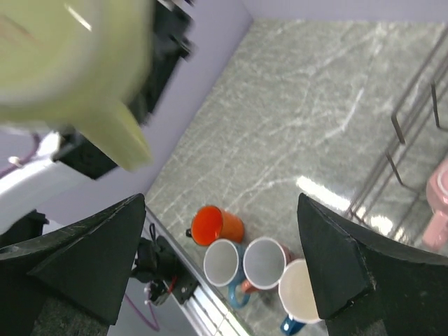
the depth at the handle located at <235, 304> in cm? No need to be exact. Answer in a sentence. By my estimate, the handle located at <235, 304> is 48 cm from the camera.
left shift needed to align gripper with the handle located at <235, 304>? nope
The pink cup located at <436, 234> is on the left or the right of the end effector? Answer in a sentence. From the hand's current position, the pink cup located at <436, 234> is to the right.
